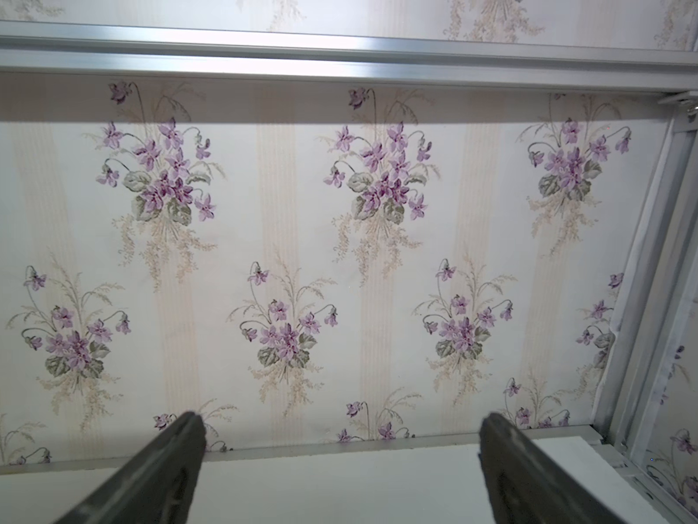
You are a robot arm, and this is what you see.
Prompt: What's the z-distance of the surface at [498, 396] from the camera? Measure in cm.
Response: 40.8

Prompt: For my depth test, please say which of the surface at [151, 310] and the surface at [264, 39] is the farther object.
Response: surface at [151, 310]

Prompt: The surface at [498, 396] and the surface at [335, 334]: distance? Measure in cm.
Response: 23.9

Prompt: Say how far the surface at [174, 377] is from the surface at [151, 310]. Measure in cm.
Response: 8.1

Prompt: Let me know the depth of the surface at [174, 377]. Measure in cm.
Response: 34.2

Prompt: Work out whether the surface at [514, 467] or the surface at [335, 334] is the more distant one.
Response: surface at [335, 334]

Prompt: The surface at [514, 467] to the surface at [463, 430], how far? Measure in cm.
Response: 38.8

